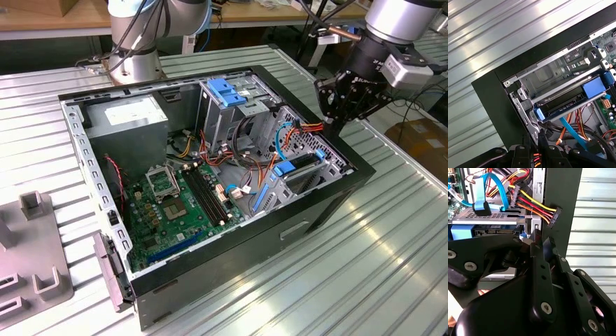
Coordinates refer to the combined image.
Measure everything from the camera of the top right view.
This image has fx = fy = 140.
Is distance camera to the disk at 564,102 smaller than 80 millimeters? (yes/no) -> no
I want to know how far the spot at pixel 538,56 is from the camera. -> around 17.7 centimeters
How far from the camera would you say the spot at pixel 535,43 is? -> around 35.2 centimeters
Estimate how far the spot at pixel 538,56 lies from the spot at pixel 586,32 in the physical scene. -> around 6.7 centimeters
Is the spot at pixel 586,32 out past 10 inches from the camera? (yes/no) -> no
